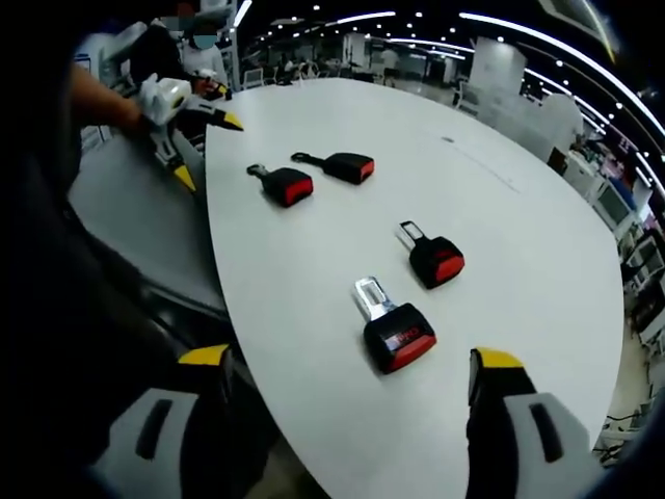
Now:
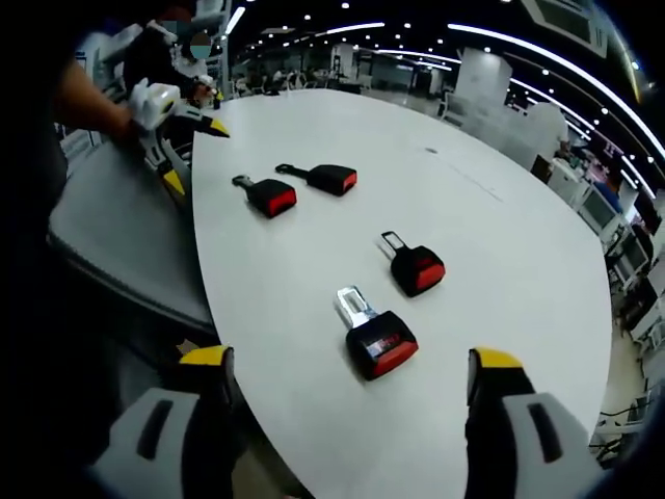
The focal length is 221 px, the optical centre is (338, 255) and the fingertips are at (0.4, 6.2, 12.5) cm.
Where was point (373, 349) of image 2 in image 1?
[391, 343]
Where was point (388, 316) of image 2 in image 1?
[406, 308]
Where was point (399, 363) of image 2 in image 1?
[417, 356]
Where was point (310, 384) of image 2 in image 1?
[326, 377]
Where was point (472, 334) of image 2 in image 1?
[488, 329]
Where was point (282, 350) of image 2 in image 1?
[298, 342]
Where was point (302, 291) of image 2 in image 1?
[320, 282]
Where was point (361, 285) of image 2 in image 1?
[379, 276]
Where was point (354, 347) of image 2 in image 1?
[372, 340]
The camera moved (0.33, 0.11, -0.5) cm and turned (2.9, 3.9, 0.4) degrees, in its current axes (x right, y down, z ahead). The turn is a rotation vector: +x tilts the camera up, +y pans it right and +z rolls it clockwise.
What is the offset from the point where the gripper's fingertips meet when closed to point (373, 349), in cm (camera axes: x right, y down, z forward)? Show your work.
Match in image 1: (391, 343)
Lens distortion: small
Without the rotation = (391, 343) rotated by (-2.9, -3.9, -0.4) degrees = (377, 355)
Disparity in y = 355 − 349 = 6 px, too small to triangulate
Depth by eye ≈ 15.7 cm
Right of the camera ≈ 2.7 cm
Down from the camera ≈ 7.2 cm
Offset = (right, down, depth) − fingertips = (2.7, 7.2, 15.7) − (0.4, 6.2, 12.5) = (2.3, 1.0, 3.2) cm
Between the fingers? no
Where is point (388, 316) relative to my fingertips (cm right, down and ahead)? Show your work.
Match in image 1: (406, 308)
Lens distortion: small
Without the rotation = (406, 308) rotated by (-2.9, -3.9, -0.4) degrees = (391, 318)
Disparity in x = 391 − 388 = 3 px, too small to triangulate
Depth by eye ≈ 18.1 cm
Right of the camera ≈ 4.2 cm
Down from the camera ≈ 5.2 cm
Offset = (right, down, depth) − fingertips = (4.2, 5.2, 18.1) − (0.4, 6.2, 12.5) = (3.8, -1.0, 5.6) cm
Between the fingers? no
